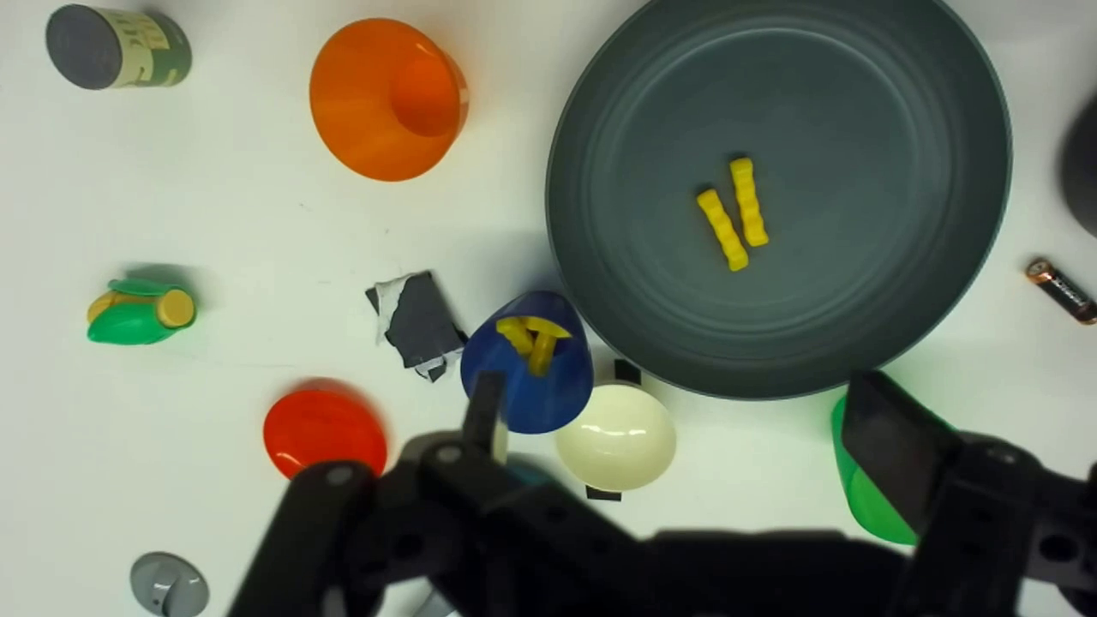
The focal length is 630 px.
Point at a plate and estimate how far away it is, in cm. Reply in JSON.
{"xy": [840, 171], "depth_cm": 36.7}
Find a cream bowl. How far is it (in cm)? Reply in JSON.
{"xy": [619, 445], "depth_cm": 43.5}
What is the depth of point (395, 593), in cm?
53.8
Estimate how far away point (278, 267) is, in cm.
44.1
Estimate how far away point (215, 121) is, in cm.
40.9
